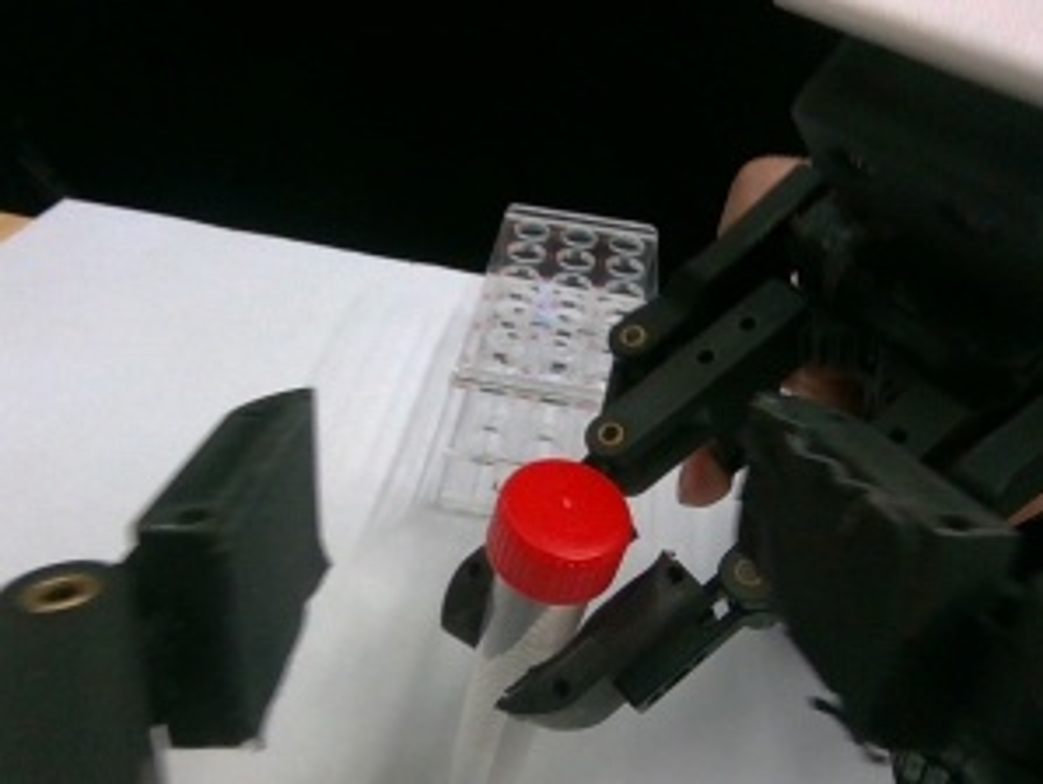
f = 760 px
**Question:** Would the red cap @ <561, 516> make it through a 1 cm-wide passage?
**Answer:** no

